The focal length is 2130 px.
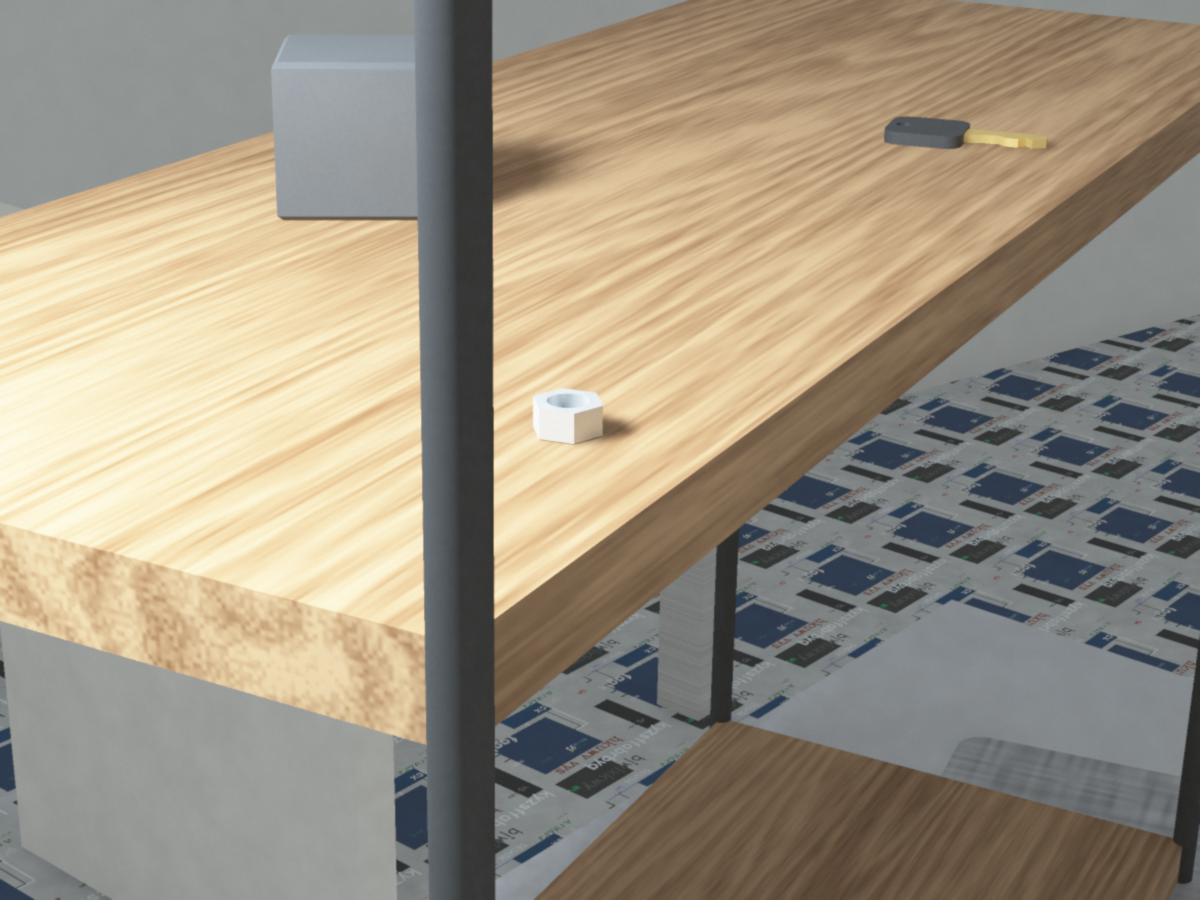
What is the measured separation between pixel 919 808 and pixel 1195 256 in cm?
380.3

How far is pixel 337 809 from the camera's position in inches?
80.18

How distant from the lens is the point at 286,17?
2923mm

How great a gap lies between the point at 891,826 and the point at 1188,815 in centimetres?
10.3

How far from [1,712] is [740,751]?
2130 millimetres

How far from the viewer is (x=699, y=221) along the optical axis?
1.422 ft

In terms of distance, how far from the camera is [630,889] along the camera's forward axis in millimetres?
716

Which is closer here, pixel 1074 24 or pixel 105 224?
pixel 105 224

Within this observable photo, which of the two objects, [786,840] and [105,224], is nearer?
[105,224]

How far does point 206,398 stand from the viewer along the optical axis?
13.04 inches

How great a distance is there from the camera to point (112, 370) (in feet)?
1.125

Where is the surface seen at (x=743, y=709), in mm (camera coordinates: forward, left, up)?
(2792, -189, -341)

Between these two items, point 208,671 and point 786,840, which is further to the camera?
point 786,840

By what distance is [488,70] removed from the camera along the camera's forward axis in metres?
0.227

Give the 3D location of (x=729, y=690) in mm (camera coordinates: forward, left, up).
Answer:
(821, -50, -93)

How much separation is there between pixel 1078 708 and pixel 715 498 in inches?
23.45

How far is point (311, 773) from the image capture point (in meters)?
2.048
